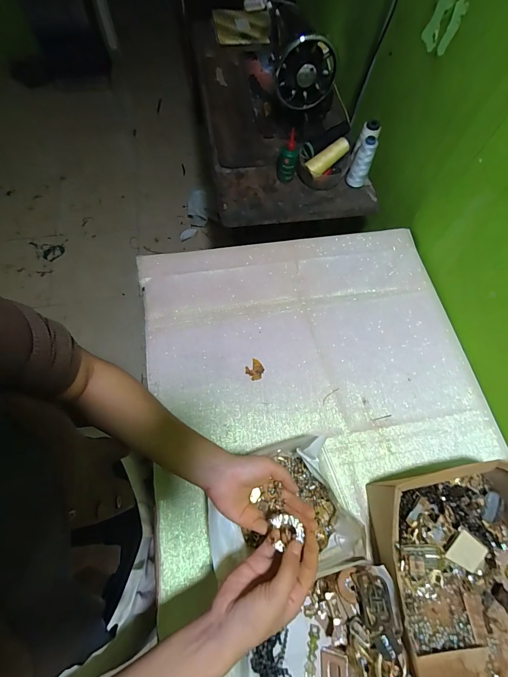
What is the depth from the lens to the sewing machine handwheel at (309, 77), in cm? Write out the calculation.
Opposite edges: (305, 34), (305, 111)
True size across the view ≈ 16.9 cm
Size in the image = 111 - 34 = 77 px
Focal length ≈ 320 px
Depth = focal length * true size / size in the image = 320 * 16.9 / 77 = 70.2 cm
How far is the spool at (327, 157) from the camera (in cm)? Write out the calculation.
Opposite edges: (309, 172), (349, 143)
True size across the view ≈ 11.6 cm
Size in the image = sqrt((349 - 309)^2 + (172 - 143)^2) = 49 px
Depth = focal length * true size / size in the image = 320 * 11.6 / 49 = 75.8 cm
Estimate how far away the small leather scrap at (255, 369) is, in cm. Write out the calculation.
Opposite edges: (261, 363), (249, 377)
True size across the view ≈ 3.4 cm
Size in the image = sqrt((261 - 249)^2 + (377 - 363)^2) = 18 px
Depth = focal length * true size / size in the image = 320 * 3.4 / 18 = 60.4 cm
